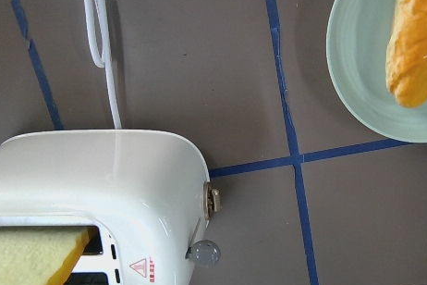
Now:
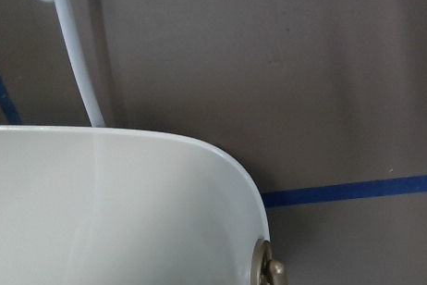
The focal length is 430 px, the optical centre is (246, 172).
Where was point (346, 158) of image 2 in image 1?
[241, 151]
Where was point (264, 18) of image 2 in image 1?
[202, 84]
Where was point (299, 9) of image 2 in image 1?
[218, 81]
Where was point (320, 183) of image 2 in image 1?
[229, 164]
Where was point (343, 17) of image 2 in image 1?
[237, 85]
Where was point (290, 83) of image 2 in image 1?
[214, 114]
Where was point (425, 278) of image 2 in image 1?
[284, 214]
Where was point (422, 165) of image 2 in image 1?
[276, 153]
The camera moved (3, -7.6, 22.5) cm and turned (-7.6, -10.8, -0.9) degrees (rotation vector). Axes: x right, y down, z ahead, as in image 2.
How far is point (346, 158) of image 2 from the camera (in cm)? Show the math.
Same point in image 1: (241, 151)
Lens distortion: small
With the camera's turn undone = (241, 151) rotated by (7.6, 10.8, 0.9) degrees = (324, 93)
Shift in y = 93 - 158 = -65 px
Pixels from centre = 93 - 172 = -79 px
Depth = (focal length · move down - pixels from centre · move ahead) / shift = (430 · (-7.6) - (-79) · 22.5) / (-65) = (-3268 - (-1777.5)) / (-65) = -1490.5 / (-65) = 22.9 cm
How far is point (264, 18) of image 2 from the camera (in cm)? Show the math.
Same point in image 1: (202, 84)
Lens distortion: small
With the camera's turn undone = (202, 84) rotated by (7.6, 10.8, 0.9) degrees = (285, 22)
Shift in x = 285 - 264 = 21 px
Pixels from centre = 285 - 246 = 39 px
Depth = (focal length · move right - pixels from centre · move ahead) / shift = (430 · 3 - 39 · 22.5) / 21 = (1290 - 877.5) / 21 = 412.5 / 21 = 19.6 cm
